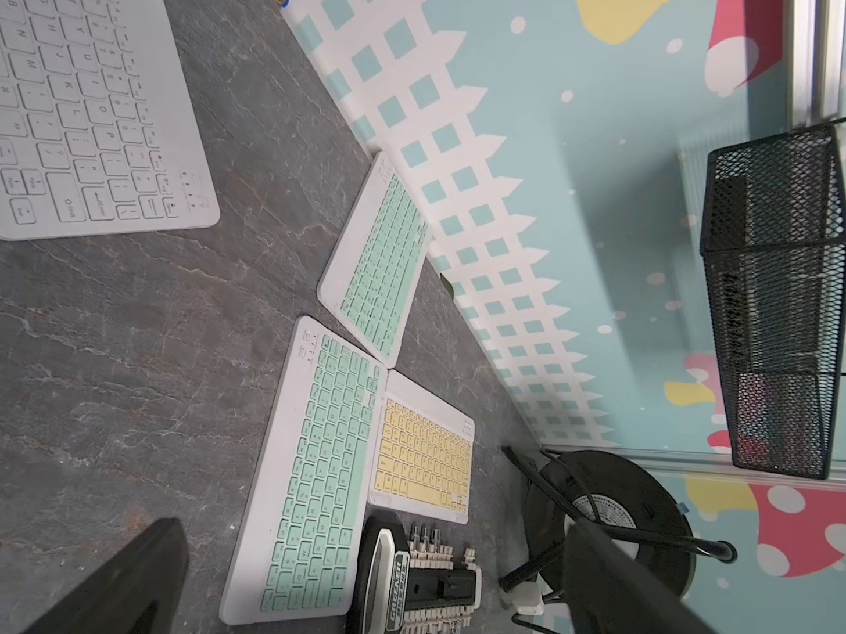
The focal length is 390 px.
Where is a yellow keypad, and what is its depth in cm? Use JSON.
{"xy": [426, 454], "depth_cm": 53.0}
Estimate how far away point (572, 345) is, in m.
0.702
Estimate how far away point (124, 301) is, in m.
0.270
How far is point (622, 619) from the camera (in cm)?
7.5
